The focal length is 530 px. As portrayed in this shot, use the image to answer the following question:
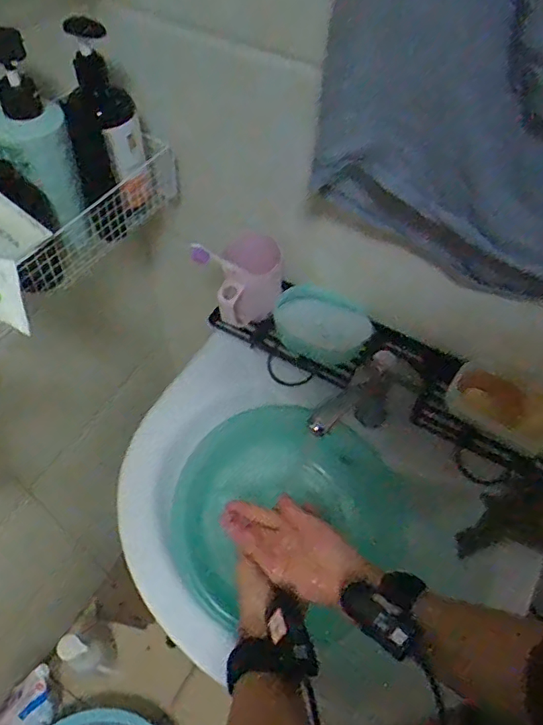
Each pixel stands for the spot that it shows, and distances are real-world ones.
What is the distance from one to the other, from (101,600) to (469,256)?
1.19m

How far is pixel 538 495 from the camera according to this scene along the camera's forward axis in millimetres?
726

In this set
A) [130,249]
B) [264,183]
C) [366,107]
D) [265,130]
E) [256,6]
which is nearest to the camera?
[366,107]

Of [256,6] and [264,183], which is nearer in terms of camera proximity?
[256,6]

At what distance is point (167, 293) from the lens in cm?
92.5

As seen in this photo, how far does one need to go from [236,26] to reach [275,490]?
22.93 inches

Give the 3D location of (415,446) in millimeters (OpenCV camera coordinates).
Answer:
(192, 113, 702)

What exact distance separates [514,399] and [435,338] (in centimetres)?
14.4

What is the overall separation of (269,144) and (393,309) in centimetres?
27.7

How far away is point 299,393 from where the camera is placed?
2.553 feet

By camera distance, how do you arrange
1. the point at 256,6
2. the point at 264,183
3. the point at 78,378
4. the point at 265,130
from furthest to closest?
the point at 78,378 → the point at 264,183 → the point at 265,130 → the point at 256,6

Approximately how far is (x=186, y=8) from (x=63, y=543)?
957 mm

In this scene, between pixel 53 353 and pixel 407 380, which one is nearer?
pixel 407 380

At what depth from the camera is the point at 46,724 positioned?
3.719 feet

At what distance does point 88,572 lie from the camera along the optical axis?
1.10 m

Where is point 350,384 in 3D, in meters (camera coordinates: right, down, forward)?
(0.103, 0.029, 0.682)

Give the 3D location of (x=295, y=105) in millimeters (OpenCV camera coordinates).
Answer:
(24, -256, 524)

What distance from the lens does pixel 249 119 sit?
596 millimetres

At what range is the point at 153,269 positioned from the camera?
896 millimetres

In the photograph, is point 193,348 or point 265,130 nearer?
point 265,130

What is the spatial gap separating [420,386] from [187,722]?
3.575 ft

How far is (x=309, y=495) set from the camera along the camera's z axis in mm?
774

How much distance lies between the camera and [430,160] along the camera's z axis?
408 mm
